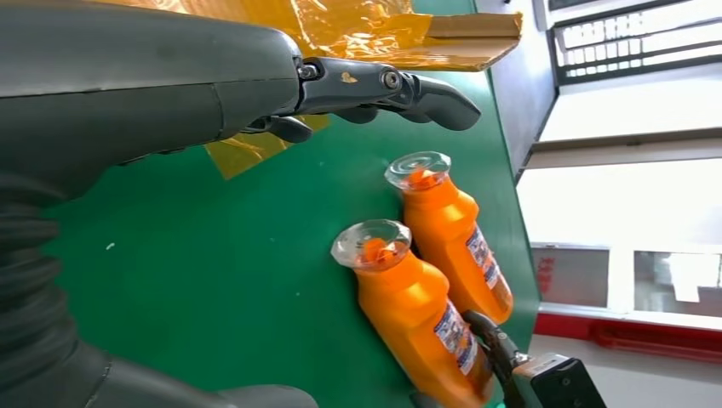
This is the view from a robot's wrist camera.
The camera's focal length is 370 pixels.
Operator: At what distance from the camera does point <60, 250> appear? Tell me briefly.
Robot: Looking through the camera, point <60, 250> is about 11.5 cm away.
